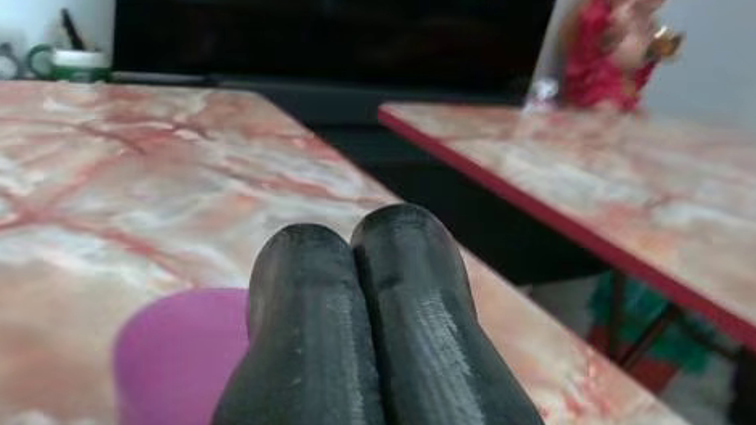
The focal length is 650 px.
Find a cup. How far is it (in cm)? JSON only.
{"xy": [49, 61], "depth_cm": 120.0}
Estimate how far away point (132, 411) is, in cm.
17.3
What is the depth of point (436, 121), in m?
0.884
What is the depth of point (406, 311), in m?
0.074
